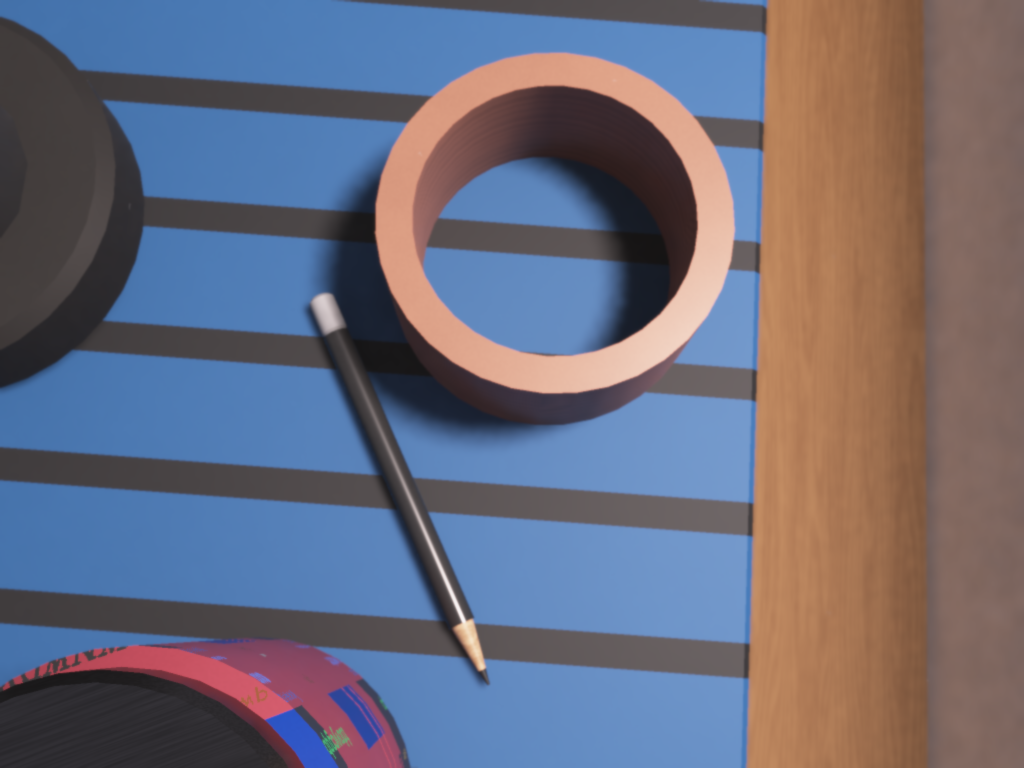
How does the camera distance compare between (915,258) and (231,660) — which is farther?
(915,258)

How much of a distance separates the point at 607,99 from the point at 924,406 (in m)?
0.746

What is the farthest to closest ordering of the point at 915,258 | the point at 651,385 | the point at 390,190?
the point at 915,258 > the point at 651,385 > the point at 390,190

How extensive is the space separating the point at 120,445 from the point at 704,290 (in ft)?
0.576

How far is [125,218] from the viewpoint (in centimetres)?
32.5

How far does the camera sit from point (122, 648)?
0.204m

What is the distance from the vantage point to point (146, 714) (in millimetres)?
183

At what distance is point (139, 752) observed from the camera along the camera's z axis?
7.16 inches

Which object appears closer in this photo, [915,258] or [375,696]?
[375,696]

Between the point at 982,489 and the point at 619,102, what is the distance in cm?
64.6

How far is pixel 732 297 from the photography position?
0.343 meters

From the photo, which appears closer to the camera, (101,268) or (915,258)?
(101,268)

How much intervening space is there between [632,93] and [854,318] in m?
0.730

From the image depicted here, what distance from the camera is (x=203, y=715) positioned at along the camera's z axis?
183 millimetres

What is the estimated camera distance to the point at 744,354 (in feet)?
1.113

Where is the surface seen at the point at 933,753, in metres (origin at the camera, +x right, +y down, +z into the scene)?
(0.338, 0.296, 0.896)

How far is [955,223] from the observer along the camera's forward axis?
36.68 inches

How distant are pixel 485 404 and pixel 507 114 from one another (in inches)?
3.25

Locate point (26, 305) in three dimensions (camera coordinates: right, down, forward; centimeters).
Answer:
(-13.1, -2.1, 30.3)

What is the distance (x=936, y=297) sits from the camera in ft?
3.155

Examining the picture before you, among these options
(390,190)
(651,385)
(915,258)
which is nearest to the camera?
(390,190)

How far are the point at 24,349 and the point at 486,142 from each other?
0.143m

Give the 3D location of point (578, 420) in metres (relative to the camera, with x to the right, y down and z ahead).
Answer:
(0.020, 0.011, 0.331)
